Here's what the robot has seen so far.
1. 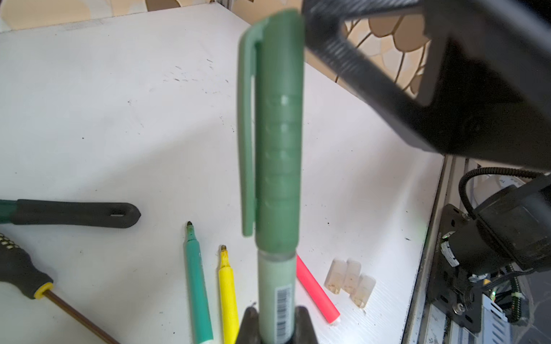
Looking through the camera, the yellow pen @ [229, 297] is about 235 millimetres away.
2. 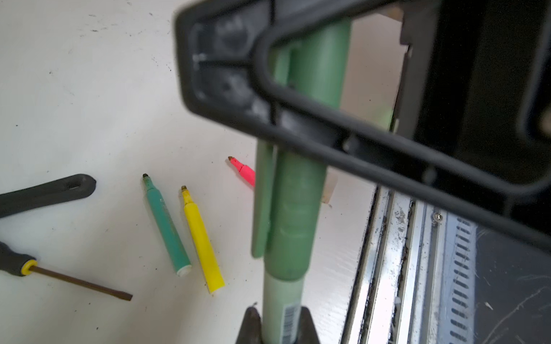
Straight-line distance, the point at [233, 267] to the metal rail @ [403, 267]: 196 millimetres.
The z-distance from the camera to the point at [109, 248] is 251 millimetres.
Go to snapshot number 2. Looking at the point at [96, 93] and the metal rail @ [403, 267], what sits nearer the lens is the metal rail @ [403, 267].
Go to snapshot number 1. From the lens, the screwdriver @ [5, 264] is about 194 millimetres away.
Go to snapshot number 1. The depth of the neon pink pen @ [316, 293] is 262 millimetres.
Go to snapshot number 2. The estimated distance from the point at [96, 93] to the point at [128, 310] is 273 millimetres.
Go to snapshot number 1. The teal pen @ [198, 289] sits 232 millimetres from the camera.
